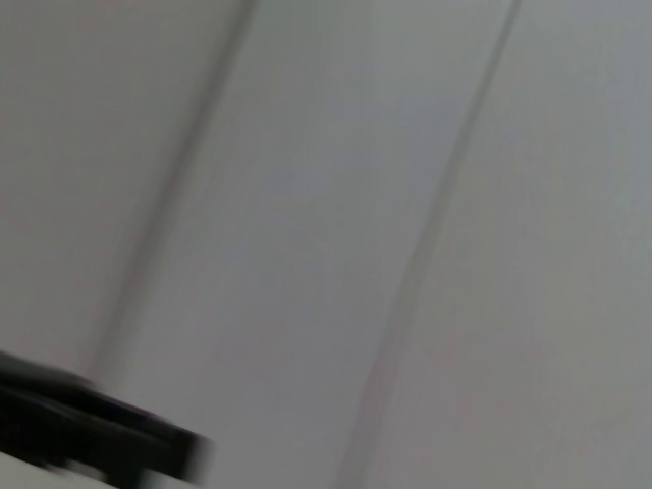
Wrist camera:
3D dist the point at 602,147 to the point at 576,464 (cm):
23.1
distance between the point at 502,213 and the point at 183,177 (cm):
40.6
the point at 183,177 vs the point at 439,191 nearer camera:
point at 439,191
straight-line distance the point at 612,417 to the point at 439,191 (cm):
22.7
